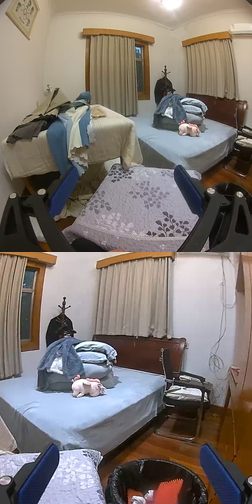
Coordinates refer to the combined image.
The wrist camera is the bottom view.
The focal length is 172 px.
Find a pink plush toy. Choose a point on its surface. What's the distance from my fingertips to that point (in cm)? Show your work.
Where the fingertips would meet: at (131, 445), depth ≈ 12.9 cm
Pink plush toy: at (88, 388), depth ≈ 151.0 cm
Forward = object depth - fingertip depth = 151.0 - 12.9 = 138.1 cm
Right of the fingertips ≈ -37.1 cm
Down from the fingertips ≈ -12.7 cm
Straight-line distance = √(forward² + right² + down²) = √(138.1² + (-37.1)² + (-12.7)²) = 143.6 cm
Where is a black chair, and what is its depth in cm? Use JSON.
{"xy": [187, 396], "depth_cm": 162.8}
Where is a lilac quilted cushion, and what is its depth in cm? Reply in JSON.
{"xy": [61, 499], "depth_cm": 46.7}
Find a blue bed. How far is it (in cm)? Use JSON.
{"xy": [84, 410], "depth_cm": 123.2}
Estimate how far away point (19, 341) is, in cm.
224.7
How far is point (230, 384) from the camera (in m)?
1.728
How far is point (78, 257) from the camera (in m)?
2.498
